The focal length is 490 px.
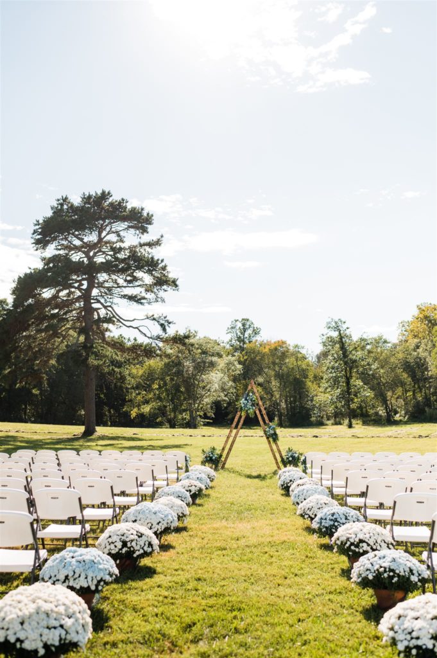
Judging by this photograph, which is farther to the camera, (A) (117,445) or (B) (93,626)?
(A) (117,445)

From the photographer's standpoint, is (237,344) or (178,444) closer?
(178,444)

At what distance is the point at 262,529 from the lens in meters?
6.71

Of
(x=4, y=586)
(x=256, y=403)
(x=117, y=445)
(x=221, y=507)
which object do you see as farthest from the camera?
(x=117, y=445)

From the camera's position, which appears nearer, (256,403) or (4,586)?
(4,586)

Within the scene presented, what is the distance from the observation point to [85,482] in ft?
19.4

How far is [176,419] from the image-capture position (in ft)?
145

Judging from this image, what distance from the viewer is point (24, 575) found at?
16.5 ft

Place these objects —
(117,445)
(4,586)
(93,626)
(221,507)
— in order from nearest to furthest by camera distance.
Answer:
1. (93,626)
2. (4,586)
3. (221,507)
4. (117,445)

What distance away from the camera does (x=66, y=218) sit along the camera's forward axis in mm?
23797

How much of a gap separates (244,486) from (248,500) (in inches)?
70.2

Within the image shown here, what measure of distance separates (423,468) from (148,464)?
469cm

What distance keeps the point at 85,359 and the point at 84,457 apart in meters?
13.6

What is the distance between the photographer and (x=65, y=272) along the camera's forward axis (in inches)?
897

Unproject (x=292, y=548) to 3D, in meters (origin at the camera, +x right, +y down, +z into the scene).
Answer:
(0.90, 2.64, 5.88)

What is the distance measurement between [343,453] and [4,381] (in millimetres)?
19402

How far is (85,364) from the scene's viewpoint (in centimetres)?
2336

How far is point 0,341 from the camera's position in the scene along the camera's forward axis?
22562 mm

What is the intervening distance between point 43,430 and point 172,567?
81.6 ft

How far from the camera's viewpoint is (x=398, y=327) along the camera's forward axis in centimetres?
5750

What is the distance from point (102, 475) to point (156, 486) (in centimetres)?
239

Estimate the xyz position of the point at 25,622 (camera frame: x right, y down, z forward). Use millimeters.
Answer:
(-1142, 1736, 2891)

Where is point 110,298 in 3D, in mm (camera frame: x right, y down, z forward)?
(-5697, -1611, 25828)
